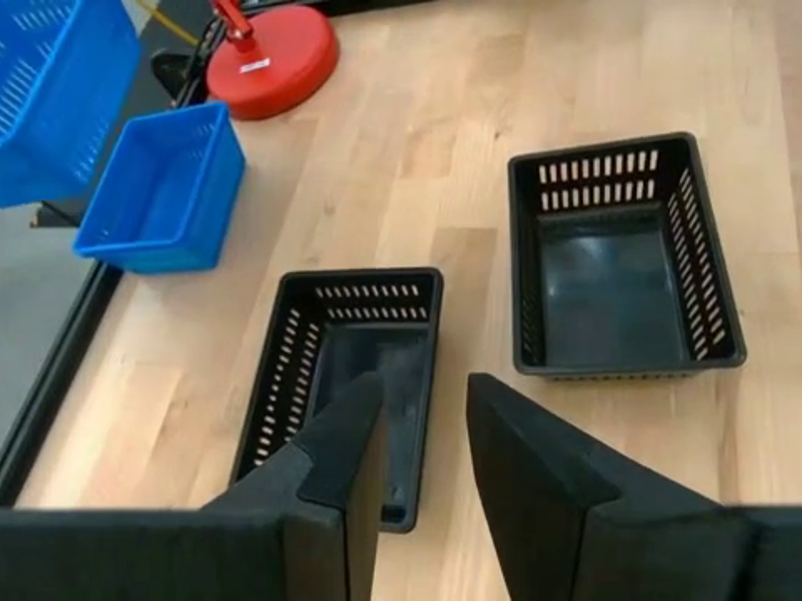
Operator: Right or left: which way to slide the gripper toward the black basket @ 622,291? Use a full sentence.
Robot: Relative to my fingers, the black basket @ 622,291 is on my right.
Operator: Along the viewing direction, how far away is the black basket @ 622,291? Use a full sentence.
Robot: The camera sees the black basket @ 622,291 at a depth of 349 millimetres.
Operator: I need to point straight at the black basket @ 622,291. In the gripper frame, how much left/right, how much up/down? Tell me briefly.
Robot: Move the gripper 145 millimetres right and 56 millimetres down.
